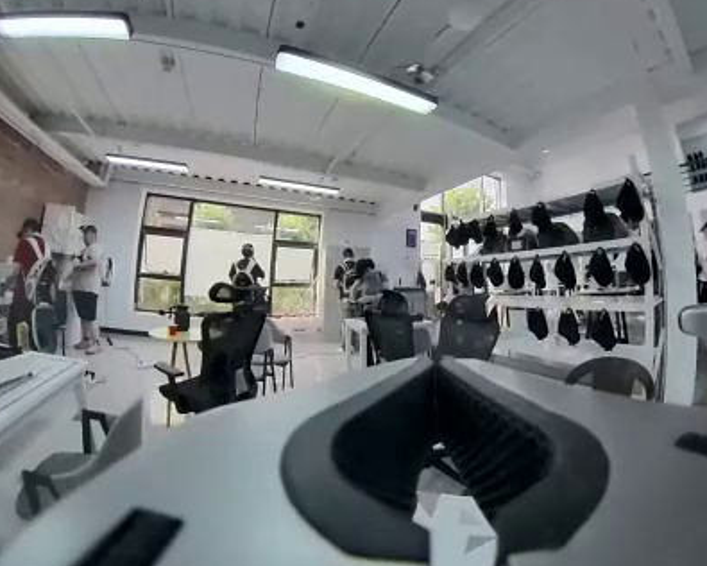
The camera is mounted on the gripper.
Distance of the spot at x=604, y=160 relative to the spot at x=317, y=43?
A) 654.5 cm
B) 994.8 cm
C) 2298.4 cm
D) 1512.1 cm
A) 654.5 cm
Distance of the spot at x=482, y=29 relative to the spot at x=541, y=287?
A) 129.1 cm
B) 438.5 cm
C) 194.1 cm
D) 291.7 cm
C) 194.1 cm
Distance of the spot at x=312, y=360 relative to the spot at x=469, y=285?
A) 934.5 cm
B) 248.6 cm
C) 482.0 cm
B) 248.6 cm
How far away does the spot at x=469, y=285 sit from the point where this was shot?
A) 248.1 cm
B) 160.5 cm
A) 248.1 cm
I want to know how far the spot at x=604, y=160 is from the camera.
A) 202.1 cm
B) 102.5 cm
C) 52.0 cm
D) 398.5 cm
D) 398.5 cm
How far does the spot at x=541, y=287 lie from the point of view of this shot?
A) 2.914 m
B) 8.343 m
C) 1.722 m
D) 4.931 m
C) 1.722 m
